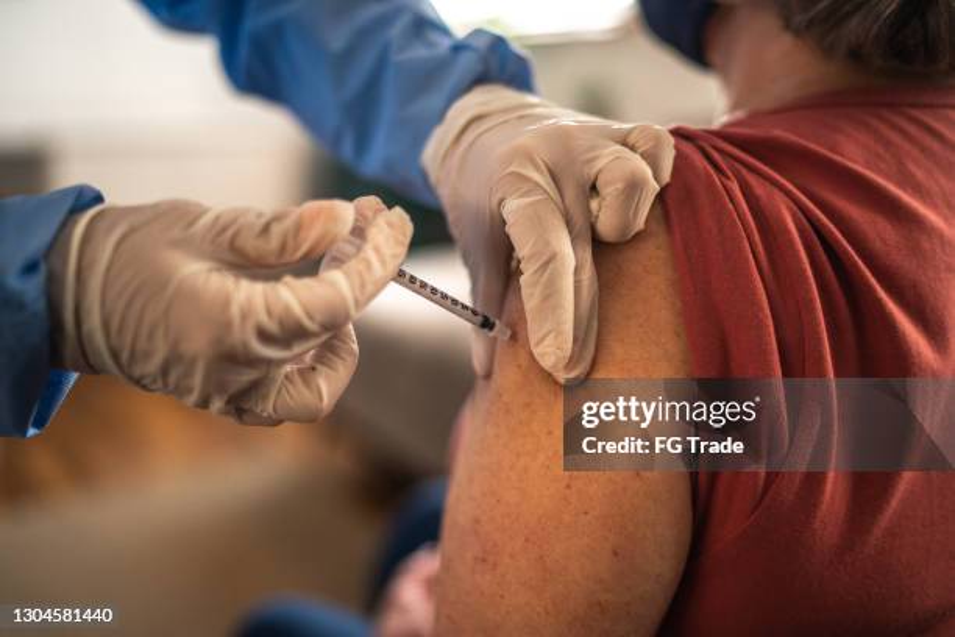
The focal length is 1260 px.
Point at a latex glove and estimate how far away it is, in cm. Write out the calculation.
Pixel: (219, 302)
Edges: (50, 298), (365, 302)
Span in the image = sqrt((365 - 50)^2 + (302 - 298)^2) = 315 px
Actual span: about 14.0 cm
Depth = focal length * actual span / span in the image = 1260 * 14.0 / 315 = 56.0 cm
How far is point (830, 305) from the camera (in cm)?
63.1
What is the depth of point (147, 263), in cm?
55.6
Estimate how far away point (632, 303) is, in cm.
63.6
